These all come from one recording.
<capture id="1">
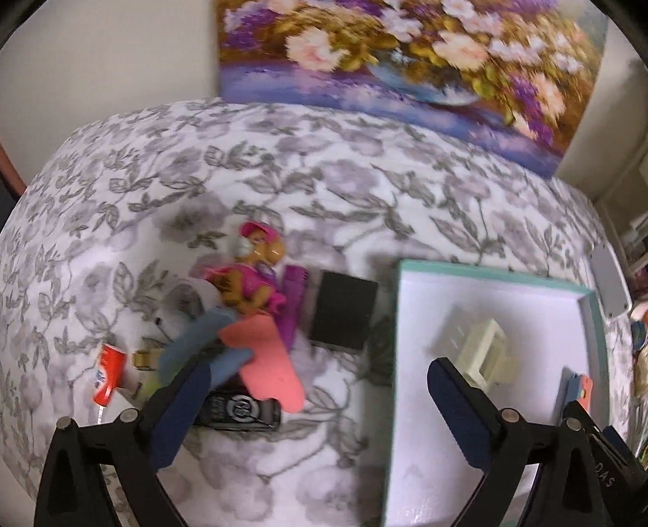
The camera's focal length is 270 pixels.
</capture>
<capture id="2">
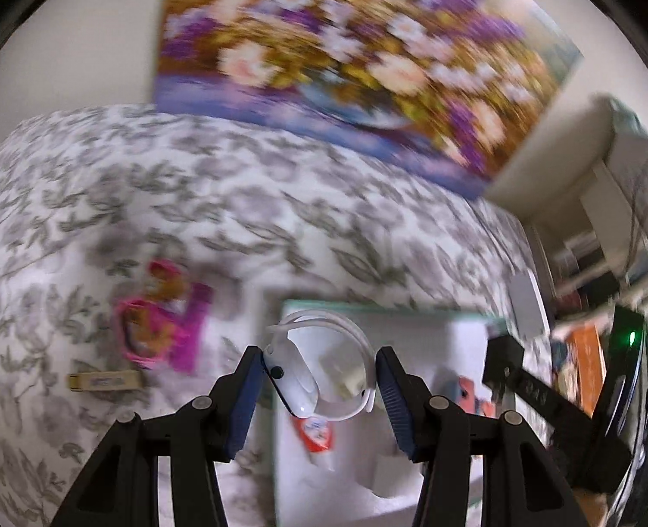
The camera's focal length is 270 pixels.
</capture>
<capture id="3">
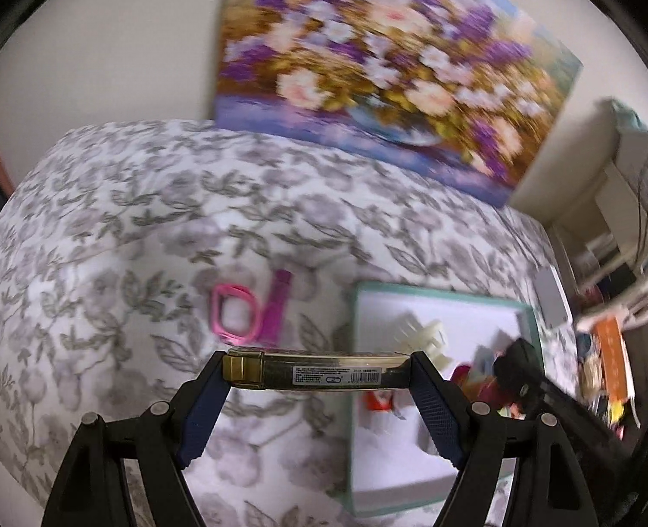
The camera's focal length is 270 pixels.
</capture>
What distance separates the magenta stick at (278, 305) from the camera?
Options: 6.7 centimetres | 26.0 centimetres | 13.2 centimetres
26.0 centimetres
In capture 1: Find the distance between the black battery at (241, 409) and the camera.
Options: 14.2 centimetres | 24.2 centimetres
14.2 centimetres
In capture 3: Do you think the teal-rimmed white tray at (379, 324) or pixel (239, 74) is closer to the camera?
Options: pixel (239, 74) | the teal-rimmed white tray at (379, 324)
the teal-rimmed white tray at (379, 324)
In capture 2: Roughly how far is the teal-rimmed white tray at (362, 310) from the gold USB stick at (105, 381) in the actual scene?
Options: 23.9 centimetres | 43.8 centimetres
23.9 centimetres
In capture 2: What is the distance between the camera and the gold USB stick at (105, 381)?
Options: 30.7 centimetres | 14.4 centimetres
14.4 centimetres
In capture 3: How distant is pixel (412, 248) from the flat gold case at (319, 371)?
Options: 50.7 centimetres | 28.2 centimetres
28.2 centimetres
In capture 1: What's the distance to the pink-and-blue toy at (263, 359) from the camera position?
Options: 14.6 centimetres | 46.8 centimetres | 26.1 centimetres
14.6 centimetres
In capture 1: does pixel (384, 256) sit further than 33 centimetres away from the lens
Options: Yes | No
No
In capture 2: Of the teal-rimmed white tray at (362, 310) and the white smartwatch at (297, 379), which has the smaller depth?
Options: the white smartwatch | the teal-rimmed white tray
the white smartwatch
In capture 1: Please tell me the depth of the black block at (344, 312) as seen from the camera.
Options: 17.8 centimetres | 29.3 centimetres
17.8 centimetres
